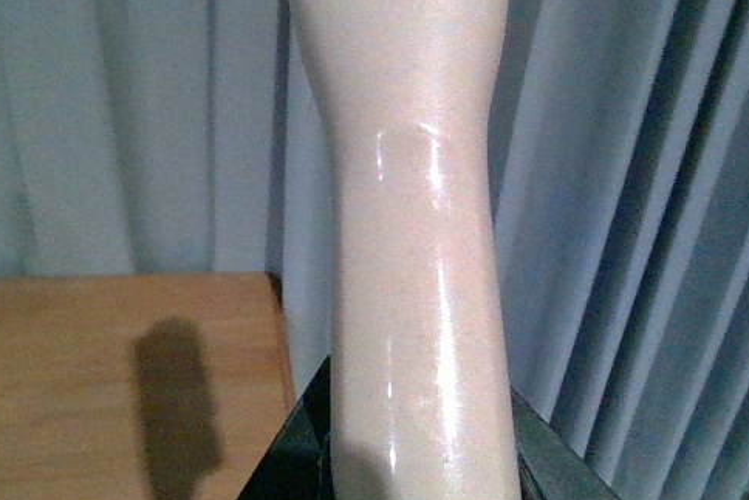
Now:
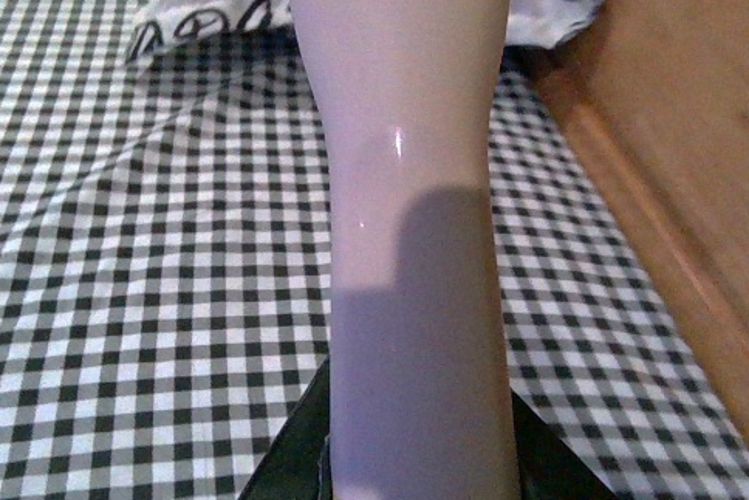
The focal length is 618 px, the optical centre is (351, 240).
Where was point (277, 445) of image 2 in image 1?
on the gripper
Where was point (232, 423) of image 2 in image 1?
out of view
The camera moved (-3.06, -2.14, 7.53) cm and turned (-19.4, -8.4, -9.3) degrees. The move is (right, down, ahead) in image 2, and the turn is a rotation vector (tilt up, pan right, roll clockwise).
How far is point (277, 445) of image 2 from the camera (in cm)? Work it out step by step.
Match in image 1: it moves with the camera, so can't triangulate
Depth ~ 7.6 cm
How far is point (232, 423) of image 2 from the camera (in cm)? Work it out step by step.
Match in image 1: out of view, so can't triangulate
Depth ~ 34.5 cm
